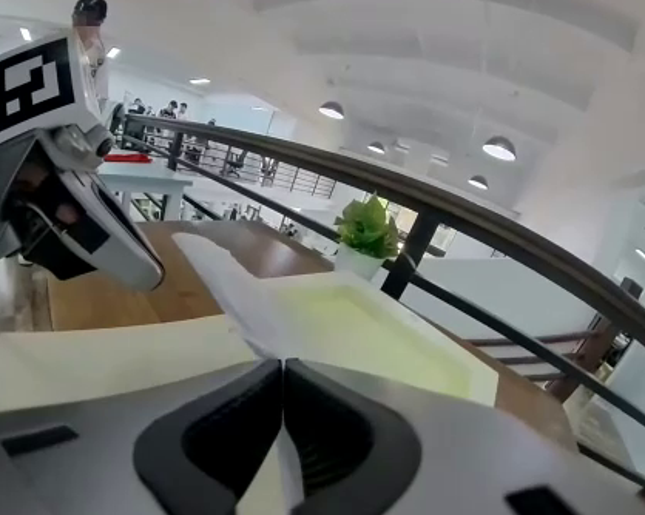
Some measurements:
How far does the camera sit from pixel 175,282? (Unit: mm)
312 millimetres

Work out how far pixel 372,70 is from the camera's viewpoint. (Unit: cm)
377.1 centimetres

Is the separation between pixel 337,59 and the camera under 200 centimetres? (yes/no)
no

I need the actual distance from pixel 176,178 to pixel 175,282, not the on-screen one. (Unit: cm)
74.7 centimetres

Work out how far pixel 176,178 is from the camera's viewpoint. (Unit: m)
0.830 metres

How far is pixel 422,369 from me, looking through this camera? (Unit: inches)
13.4 inches

